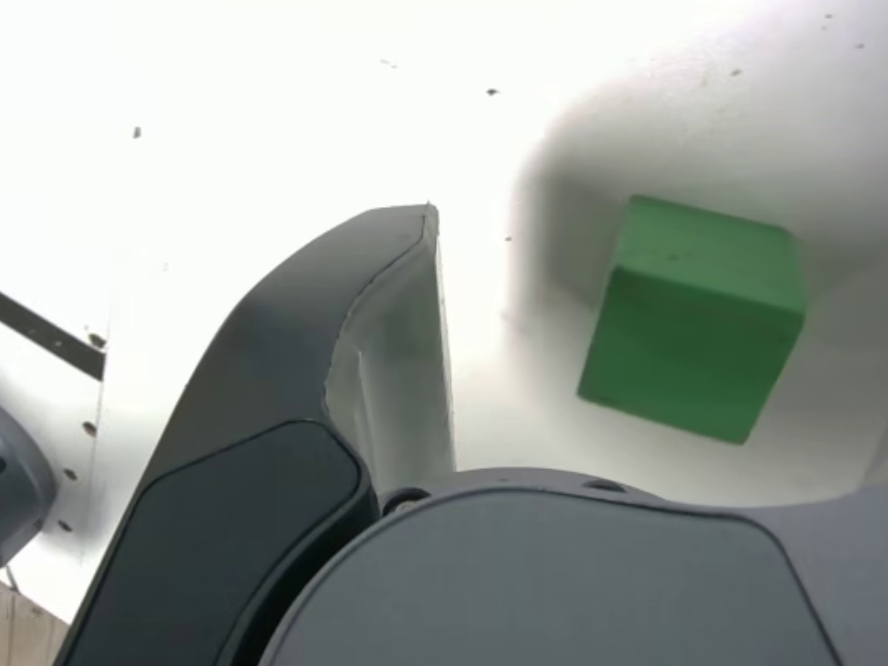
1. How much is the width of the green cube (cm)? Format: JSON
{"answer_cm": 3.9}
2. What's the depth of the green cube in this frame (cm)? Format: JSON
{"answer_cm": 13.7}
